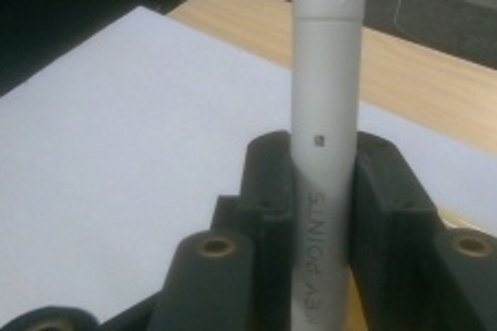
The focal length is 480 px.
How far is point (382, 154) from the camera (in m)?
0.093
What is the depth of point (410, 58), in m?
0.377
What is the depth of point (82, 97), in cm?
36.0
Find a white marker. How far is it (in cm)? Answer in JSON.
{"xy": [322, 204], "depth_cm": 9.0}
